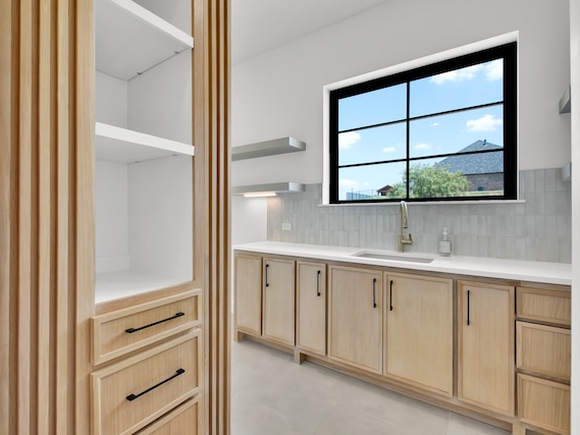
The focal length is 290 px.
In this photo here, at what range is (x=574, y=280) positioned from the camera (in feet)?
3.24

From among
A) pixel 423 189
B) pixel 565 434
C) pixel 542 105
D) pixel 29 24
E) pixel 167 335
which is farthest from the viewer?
pixel 423 189

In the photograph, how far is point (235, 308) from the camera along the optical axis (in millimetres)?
2872

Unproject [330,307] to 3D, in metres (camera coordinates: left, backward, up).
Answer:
(-0.32, -2.28, -0.70)

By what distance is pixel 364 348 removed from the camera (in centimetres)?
213

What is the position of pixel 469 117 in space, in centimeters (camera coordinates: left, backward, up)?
(-140, -231, 78)

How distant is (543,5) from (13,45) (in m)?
2.82

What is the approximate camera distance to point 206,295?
114 cm

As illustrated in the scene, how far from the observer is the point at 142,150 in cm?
107

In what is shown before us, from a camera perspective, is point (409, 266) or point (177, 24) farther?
point (409, 266)

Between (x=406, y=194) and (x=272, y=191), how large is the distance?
4.04 feet

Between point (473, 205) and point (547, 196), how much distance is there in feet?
1.38

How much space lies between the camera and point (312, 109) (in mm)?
2992

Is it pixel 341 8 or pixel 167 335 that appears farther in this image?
pixel 341 8

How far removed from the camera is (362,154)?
2856 mm

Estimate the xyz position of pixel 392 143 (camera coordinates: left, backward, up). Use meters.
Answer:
(-0.94, -2.69, 0.68)

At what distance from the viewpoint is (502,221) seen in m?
2.10

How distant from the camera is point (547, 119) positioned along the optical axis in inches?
76.3

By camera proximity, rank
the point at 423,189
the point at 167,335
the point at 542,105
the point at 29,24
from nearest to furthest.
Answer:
the point at 29,24, the point at 167,335, the point at 542,105, the point at 423,189

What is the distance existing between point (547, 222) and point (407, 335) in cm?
119

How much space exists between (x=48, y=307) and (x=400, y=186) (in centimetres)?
252

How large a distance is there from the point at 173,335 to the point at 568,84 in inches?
105

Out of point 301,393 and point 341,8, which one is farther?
point 341,8
